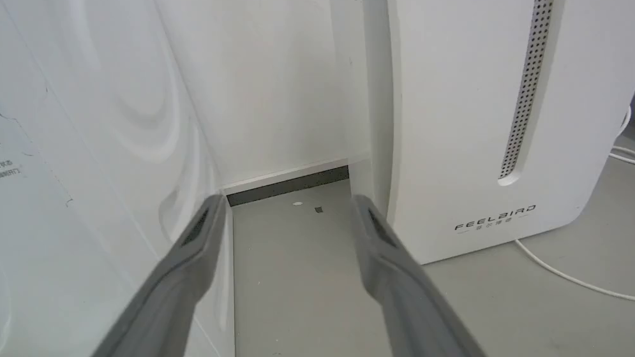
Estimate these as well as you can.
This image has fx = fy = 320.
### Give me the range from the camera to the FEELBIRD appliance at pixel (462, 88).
About 39.7 cm

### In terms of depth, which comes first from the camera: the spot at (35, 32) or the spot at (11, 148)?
The spot at (11, 148)

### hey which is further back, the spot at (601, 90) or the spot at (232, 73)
The spot at (232, 73)

